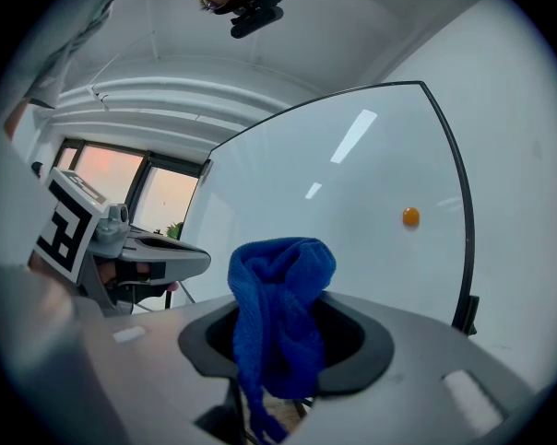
- extra depth of the spot at pixel [174, 201] over the spot at pixel [312, 233] (cm): 100.3
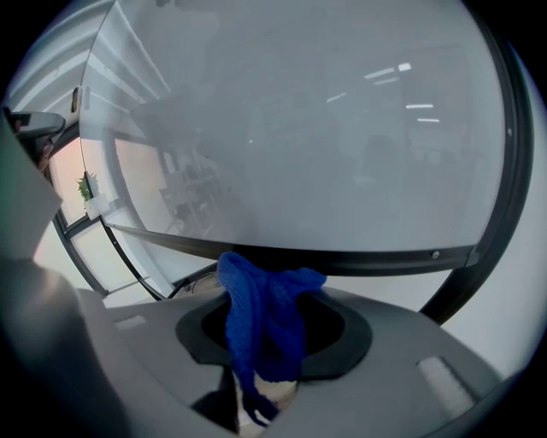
- extra depth of the spot at pixel [267, 223] over the spot at pixel [314, 173] (cm): 2.1
